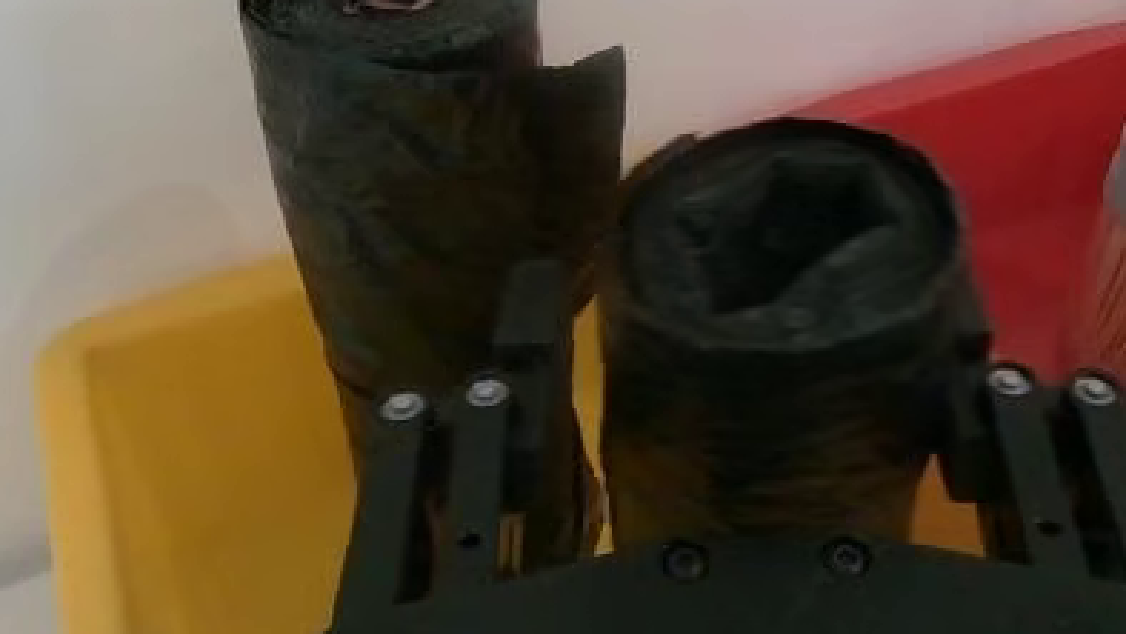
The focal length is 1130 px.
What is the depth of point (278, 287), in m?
0.265
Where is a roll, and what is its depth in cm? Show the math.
Position in the image: (781, 258)
Endpoints: (604, 334), (958, 327)
Apparent size = sqrt((958 - 604)^2 + (334 - 327)^2) = 354 px
Physical size ≈ 4.7 cm
Depth = focal length * physical size / apparent size = 1130 * 4.7 / 354 = 15.0 cm
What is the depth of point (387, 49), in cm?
17.5
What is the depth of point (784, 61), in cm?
33.5
